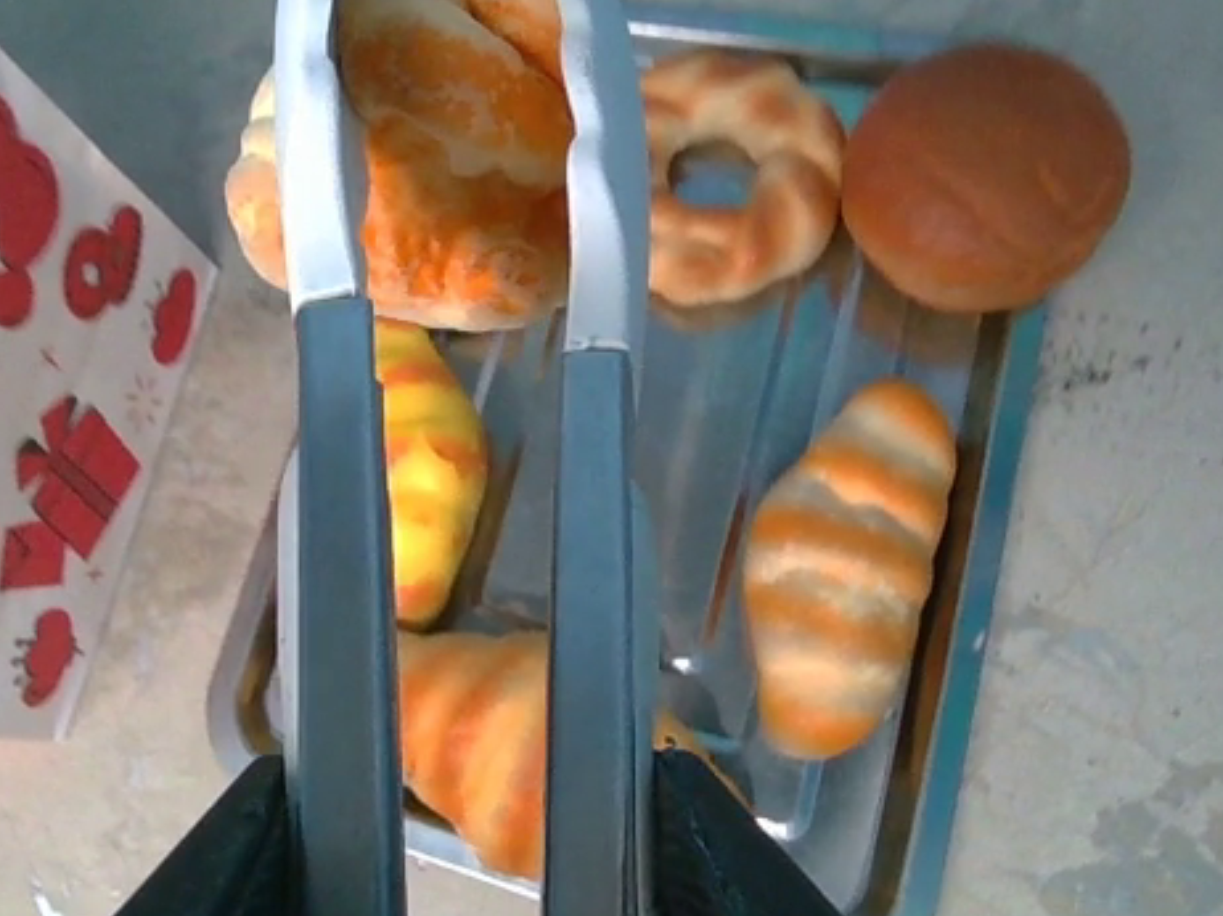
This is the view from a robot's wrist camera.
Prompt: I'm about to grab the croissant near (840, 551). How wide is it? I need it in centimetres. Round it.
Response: Close to 6 cm.

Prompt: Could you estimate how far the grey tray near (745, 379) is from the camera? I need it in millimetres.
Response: 394 mm or so.

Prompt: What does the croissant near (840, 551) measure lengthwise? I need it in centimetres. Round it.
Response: Probably 13 cm.

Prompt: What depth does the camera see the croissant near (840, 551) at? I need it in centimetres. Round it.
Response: Its depth is about 33 cm.

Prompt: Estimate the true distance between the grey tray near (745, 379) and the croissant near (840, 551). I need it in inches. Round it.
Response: I'd say 3 in.

